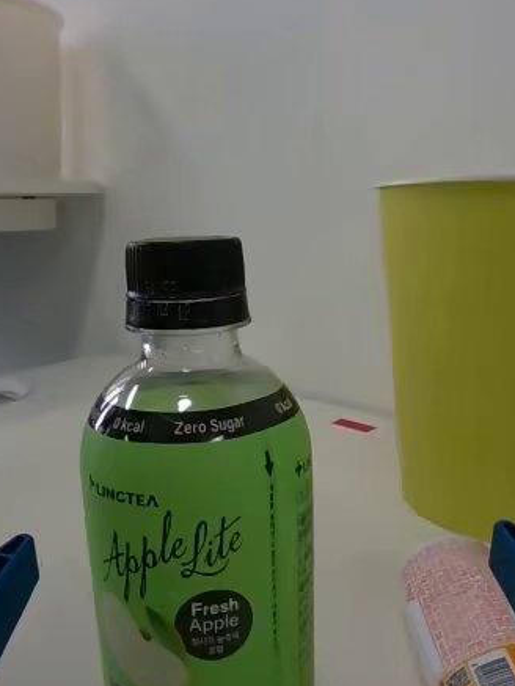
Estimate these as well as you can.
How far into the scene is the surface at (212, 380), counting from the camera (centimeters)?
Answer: 15.1 centimeters
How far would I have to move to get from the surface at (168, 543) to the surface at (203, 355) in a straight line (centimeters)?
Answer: 4.6 centimeters
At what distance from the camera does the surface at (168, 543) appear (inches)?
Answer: 5.6 inches
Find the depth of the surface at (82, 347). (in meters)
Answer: 1.047 meters
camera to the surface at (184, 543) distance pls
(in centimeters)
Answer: 14.3 centimeters
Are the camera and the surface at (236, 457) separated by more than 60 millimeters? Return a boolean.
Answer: True
